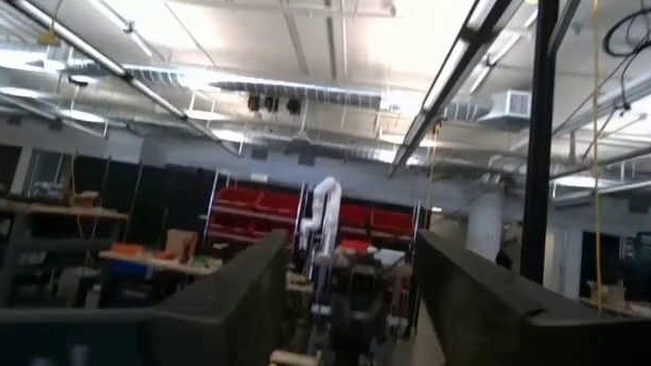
The distance between the lens and the spot at (108, 300) is 10.3 feet.
Depth comparison of the spot at (171, 111) and the spot at (101, 34): the farther is the spot at (171, 111).
The range from the camera to the spot at (304, 206) is 15.8 feet.
In this image, the depth of the spot at (379, 153) is roughly 15.8 feet.
The photo places the spot at (369, 98) at a depth of 11.6 feet.
Along the camera's viewing axis, the spot at (84, 250) is 13.1 feet out.
